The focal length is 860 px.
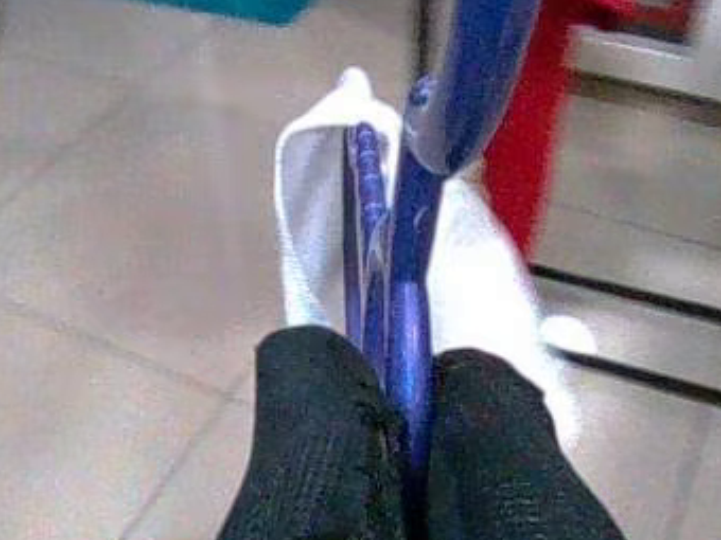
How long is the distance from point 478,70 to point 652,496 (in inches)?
38.75

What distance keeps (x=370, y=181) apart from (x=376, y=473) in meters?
0.085

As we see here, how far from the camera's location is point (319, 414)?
7.6cm

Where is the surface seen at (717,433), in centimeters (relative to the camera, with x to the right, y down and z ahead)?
(41.7, 19.1, 101.3)

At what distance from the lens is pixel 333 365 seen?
8.5 centimetres

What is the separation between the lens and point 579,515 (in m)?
0.067

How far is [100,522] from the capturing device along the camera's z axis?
962 mm

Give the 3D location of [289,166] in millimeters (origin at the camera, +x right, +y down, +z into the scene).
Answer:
(-15, -21, 175)

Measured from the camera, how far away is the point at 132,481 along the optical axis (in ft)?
3.268

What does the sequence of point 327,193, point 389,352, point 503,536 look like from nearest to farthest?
1. point 503,536
2. point 389,352
3. point 327,193

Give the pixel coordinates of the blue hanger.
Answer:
[478, 28]

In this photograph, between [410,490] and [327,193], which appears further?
[327,193]

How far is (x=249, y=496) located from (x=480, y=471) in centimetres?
2.0

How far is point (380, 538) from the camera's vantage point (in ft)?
0.208

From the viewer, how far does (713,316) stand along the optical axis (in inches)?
44.32

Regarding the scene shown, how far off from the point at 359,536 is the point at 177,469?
99.4 cm

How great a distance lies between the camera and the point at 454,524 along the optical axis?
0.069 m

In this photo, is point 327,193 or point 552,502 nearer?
point 552,502
